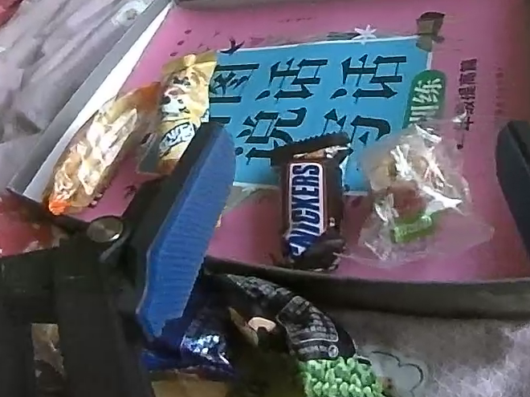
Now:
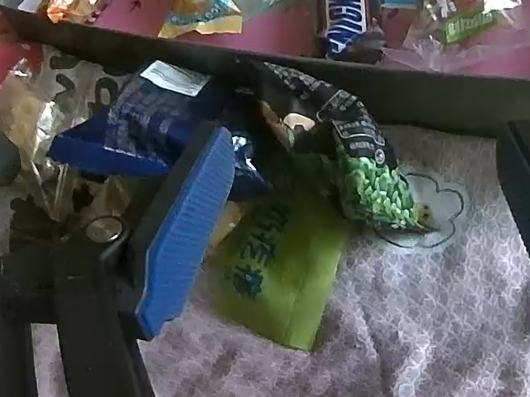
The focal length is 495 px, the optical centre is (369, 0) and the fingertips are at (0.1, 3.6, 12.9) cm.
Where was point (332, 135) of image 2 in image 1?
[286, 341]
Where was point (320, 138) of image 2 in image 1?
[279, 339]
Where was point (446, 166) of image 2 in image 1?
[405, 345]
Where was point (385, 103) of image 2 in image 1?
[342, 297]
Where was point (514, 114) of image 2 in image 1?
[459, 304]
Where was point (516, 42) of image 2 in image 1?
[455, 245]
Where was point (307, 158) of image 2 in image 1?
[270, 355]
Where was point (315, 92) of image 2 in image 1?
[272, 299]
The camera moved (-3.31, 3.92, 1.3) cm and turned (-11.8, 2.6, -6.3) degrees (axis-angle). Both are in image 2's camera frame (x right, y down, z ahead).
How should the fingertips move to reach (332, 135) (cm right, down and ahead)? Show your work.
Match in image 1: (286, 341)
Lens distortion: too large to triangulate
Depth ~ 14.4 cm
Right of the camera = (x - centre x) * depth / focal length = (332 - 369) * 14.4 / 495 = -1.1 cm
Down from the camera = (y - centre y) * depth / focal length = (135 - 0) * 14.4 / 495 = 3.9 cm
Offset = (right, down, depth) - fingertips = (-1.1, 3.9, 14.4) - (0.1, 3.6, 12.9) = (-1.2, 0.3, 1.5) cm
Is that point where the fingertips would close? maybe
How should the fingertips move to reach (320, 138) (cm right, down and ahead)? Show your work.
Match in image 1: (279, 339)
Lens distortion: too large to triangulate
Depth ~ 14.3 cm
Right of the camera = (x - centre x) * depth / focal length = (320 - 369) * 14.3 / 495 = -1.4 cm
Down from the camera = (y - centre y) * depth / focal length = (138 - 0) * 14.3 / 495 = 4.0 cm
Offset = (right, down, depth) - fingertips = (-1.4, 4.0, 14.3) - (0.1, 3.6, 12.9) = (-1.5, 0.4, 1.4) cm
Is that point where the fingertips would close? maybe
